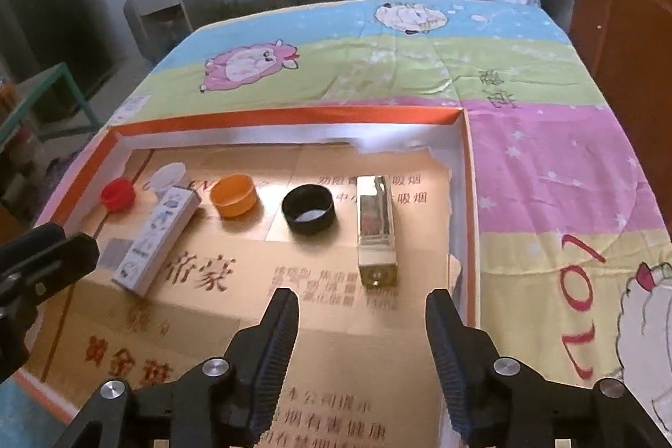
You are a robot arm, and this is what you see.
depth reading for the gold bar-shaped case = 0.183 meters
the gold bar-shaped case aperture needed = 0.017 meters
